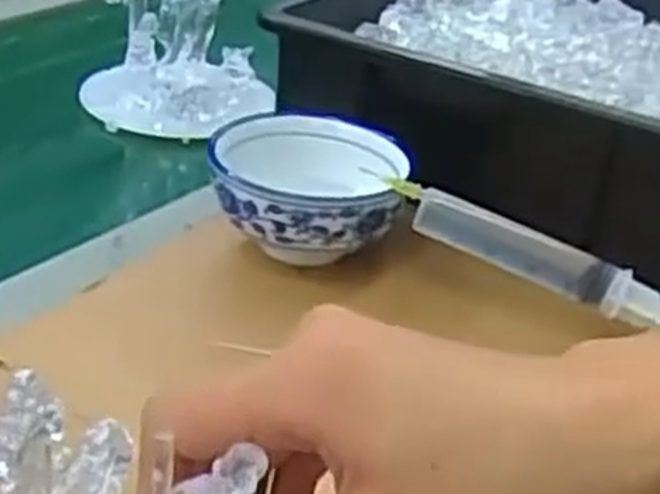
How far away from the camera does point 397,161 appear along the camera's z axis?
54.0 cm

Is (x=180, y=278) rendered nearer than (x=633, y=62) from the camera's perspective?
Yes

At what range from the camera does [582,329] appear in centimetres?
50.7

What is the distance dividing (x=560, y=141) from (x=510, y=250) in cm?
6.7

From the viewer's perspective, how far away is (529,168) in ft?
1.737

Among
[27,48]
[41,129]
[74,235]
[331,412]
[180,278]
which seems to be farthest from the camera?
[27,48]

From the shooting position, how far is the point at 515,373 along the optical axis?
0.285 metres

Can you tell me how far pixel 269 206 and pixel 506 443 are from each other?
0.241 m

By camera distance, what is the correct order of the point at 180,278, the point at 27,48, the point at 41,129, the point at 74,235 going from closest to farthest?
the point at 180,278
the point at 74,235
the point at 41,129
the point at 27,48

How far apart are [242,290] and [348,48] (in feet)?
0.490

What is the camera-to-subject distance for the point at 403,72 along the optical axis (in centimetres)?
55.5

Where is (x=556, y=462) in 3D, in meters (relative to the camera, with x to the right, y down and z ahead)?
(0.054, 0.051, 0.270)

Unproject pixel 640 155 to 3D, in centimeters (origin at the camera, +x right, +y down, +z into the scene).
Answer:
(14.1, -4.2, 50.4)

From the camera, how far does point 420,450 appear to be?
10.40 inches

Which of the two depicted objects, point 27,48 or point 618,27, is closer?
point 618,27

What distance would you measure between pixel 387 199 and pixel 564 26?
0.886 ft

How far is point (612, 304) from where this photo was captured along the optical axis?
0.473m

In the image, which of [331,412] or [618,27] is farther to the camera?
[618,27]

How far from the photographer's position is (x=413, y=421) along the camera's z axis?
26.4 cm

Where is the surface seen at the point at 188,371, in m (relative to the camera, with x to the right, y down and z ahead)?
(-0.057, 0.050, 0.432)

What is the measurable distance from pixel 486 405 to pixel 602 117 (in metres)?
0.269

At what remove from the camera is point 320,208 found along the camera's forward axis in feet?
1.589

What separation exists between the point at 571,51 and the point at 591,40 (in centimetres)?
2.0
